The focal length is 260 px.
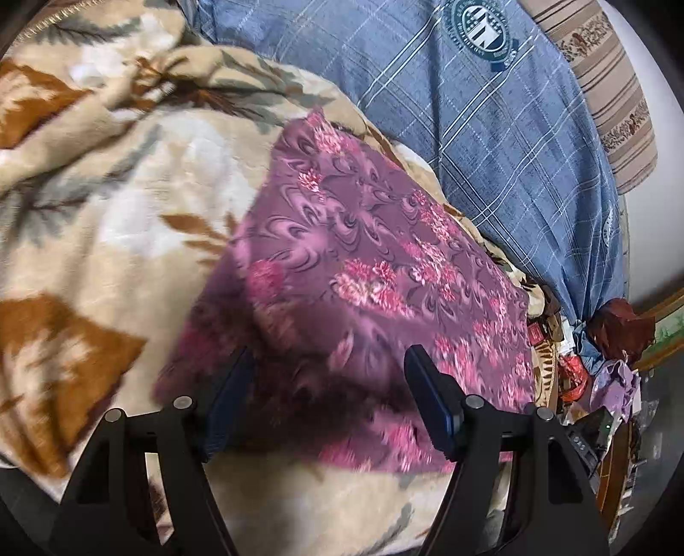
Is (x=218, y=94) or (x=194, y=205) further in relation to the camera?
(x=218, y=94)

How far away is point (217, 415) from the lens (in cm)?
7.0

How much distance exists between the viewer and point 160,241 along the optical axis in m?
0.127

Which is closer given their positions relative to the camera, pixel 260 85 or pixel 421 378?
pixel 421 378

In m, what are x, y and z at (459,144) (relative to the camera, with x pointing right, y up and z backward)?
(0.207, 0.213, -0.339)

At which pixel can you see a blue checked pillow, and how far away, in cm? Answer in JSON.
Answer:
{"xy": [491, 141], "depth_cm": 32.8}

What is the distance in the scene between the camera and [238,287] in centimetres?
14.0

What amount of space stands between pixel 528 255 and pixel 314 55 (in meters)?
0.537

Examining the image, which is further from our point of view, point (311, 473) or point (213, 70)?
point (213, 70)

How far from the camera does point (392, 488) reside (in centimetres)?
15.5

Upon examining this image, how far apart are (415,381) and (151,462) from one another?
0.453 ft

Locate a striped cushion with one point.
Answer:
(615, 99)

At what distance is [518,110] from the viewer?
0.286 meters

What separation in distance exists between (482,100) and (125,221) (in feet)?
1.533

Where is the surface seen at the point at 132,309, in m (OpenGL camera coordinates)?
(-0.103, -0.015, -0.110)

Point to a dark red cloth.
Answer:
(619, 329)

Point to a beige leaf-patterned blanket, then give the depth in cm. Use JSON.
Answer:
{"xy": [127, 204], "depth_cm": 11.5}

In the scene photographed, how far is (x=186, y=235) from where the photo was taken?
13.7cm

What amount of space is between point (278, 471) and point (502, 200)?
50.2cm

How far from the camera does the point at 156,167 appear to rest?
0.407 feet

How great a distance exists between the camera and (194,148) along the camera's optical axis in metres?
0.139
